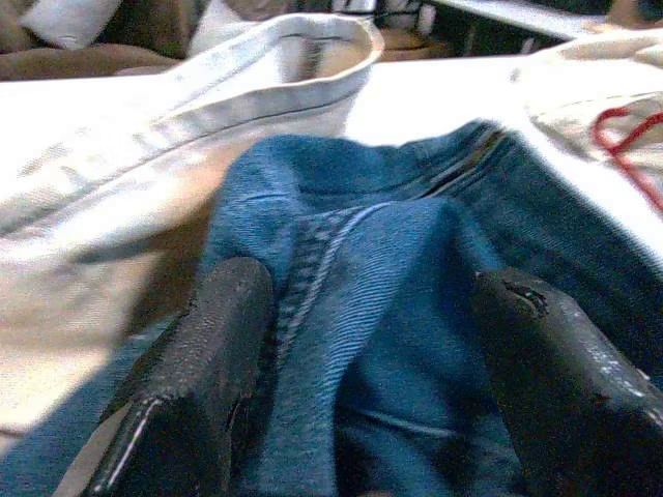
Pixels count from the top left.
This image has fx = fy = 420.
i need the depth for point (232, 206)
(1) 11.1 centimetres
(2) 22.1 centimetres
(1) 11.1 centimetres
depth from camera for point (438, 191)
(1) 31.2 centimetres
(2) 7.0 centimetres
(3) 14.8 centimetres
(3) 14.8 centimetres
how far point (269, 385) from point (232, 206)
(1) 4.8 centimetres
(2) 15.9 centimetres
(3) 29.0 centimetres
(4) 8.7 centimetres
(1) 4.8 centimetres
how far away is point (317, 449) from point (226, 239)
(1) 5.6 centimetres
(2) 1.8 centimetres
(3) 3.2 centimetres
(1) 5.6 centimetres
